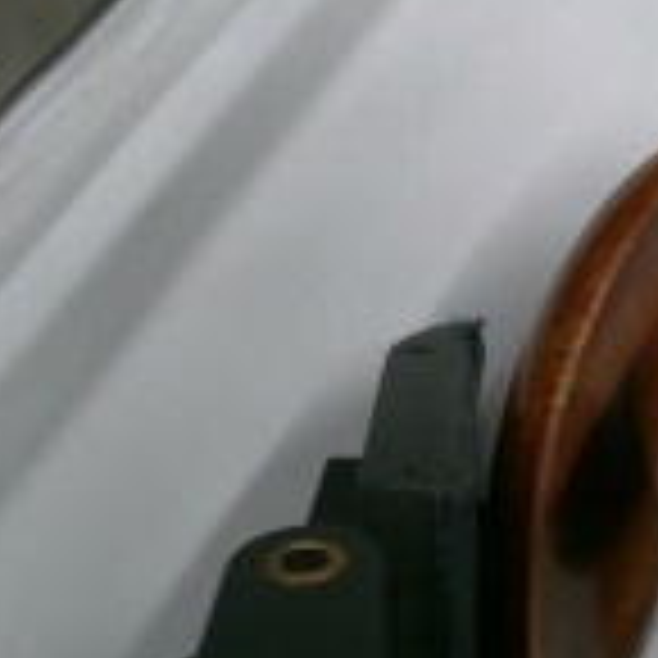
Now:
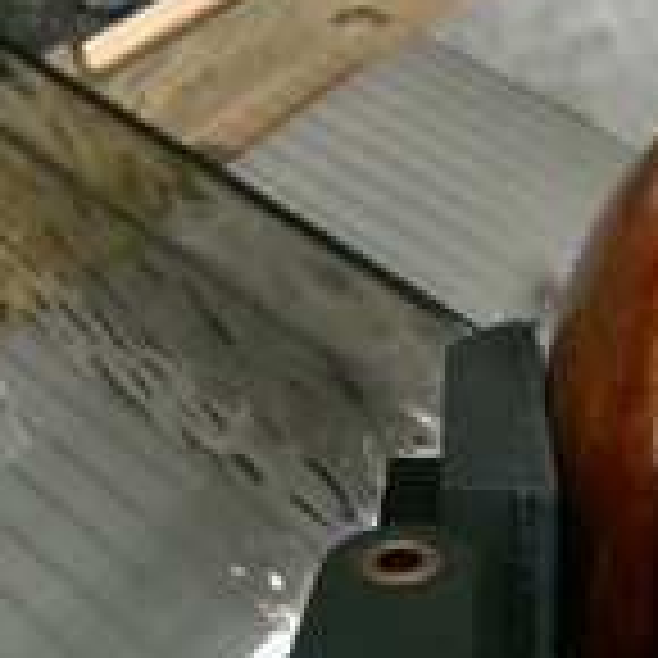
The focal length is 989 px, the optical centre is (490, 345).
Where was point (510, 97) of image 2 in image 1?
out of view
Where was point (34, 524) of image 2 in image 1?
out of view
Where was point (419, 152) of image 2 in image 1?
out of view
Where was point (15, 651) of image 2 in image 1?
out of view
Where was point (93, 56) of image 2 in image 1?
out of view
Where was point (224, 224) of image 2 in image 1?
out of view
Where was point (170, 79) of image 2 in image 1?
out of view
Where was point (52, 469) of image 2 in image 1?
out of view
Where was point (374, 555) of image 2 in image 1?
on the gripper
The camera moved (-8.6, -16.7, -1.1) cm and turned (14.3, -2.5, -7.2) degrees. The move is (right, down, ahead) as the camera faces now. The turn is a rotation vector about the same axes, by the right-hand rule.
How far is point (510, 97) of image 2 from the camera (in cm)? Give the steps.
Match in image 1: out of view, so can't triangulate
Depth ≈ 32.5 cm
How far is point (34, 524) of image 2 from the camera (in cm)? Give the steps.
Match in image 1: out of view, so can't triangulate
Depth ≈ 21.5 cm
